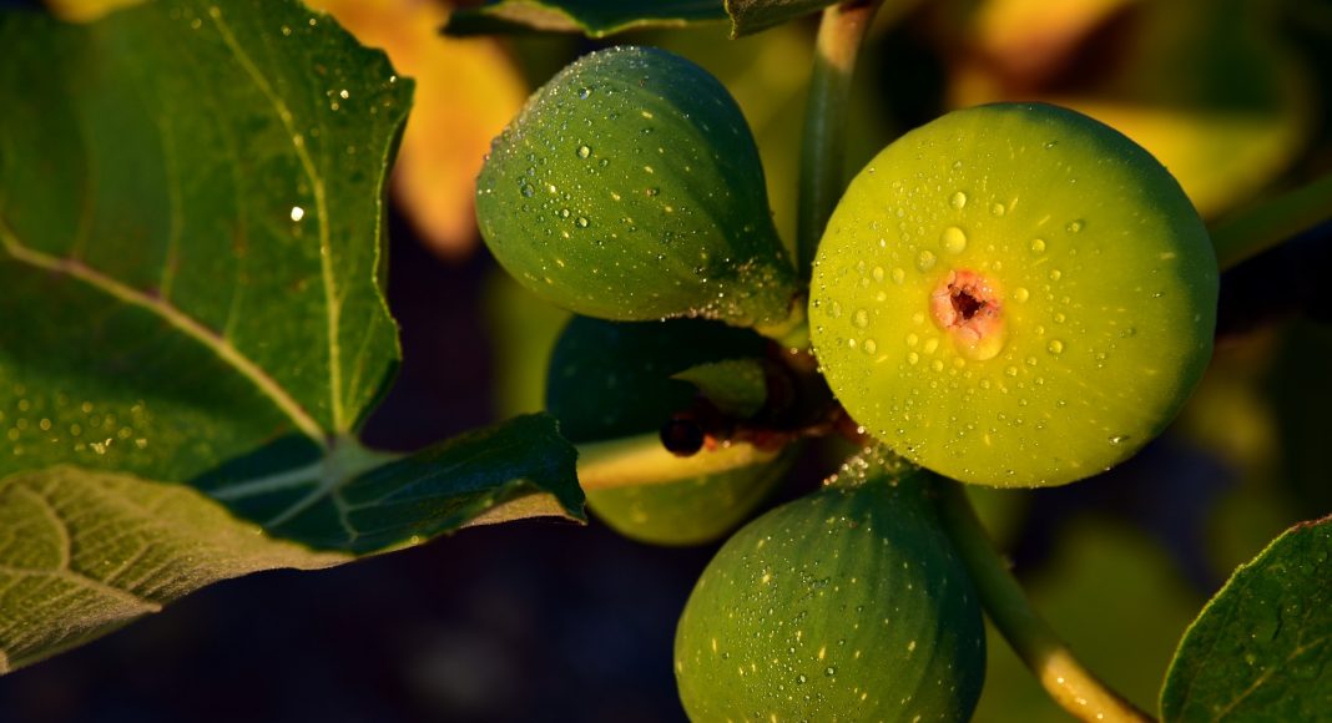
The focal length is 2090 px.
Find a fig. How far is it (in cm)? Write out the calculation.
Pixel: (1014, 296)
Edges: (815, 299), (1214, 296)
Span in the image = sqrt((1214 - 815)^2 + (299 - 296)^2) = 399 px
True span ≈ 4.2 cm
Distance = focal length * true span / span in the image = 2090 * 4.2 / 399 = 22.0 cm
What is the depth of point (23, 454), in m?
0.284
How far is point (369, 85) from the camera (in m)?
0.276
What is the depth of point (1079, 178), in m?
0.216
